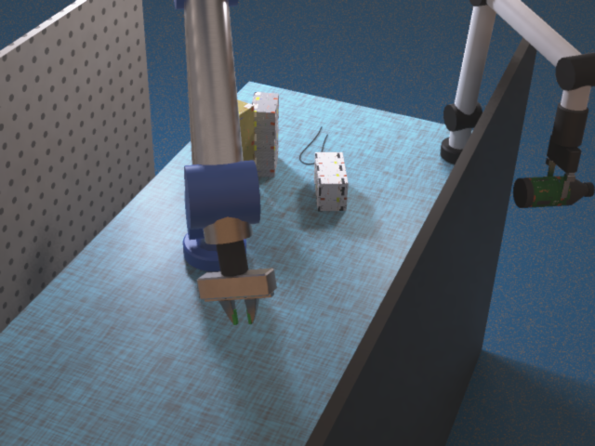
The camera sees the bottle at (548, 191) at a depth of 1.94 m.
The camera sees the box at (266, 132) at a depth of 2.18 m.
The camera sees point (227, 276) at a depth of 1.52 m.
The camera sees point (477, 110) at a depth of 2.26 m.
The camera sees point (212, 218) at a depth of 1.48 m.
